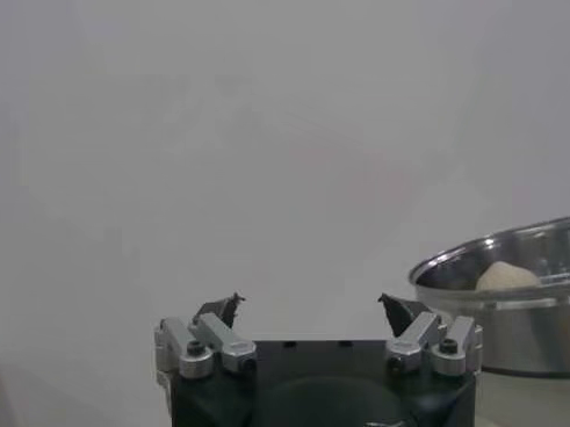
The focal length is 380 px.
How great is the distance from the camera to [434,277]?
0.472 m

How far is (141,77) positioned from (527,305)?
2.056ft

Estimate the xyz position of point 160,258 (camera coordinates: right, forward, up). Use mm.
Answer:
(-211, 653, -76)

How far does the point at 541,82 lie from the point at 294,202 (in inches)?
20.67

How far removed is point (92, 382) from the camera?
0.649 meters

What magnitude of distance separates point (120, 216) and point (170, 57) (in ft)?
0.916

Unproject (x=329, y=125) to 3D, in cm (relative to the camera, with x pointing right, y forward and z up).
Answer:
(7.7, 66.8, 15.3)

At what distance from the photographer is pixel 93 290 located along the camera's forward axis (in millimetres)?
646

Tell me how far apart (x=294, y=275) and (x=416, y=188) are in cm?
27.0

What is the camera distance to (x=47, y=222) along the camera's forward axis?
25.10 inches

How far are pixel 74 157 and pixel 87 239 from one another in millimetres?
138

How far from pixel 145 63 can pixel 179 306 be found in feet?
1.358

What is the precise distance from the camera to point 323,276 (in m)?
0.677

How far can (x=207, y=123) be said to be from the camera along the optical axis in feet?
2.133

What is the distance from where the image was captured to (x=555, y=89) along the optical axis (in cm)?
71.5

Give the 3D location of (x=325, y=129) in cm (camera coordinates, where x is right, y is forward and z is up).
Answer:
(7.1, 66.8, 14.7)

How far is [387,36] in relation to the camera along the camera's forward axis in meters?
0.673

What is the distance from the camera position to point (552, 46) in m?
0.712
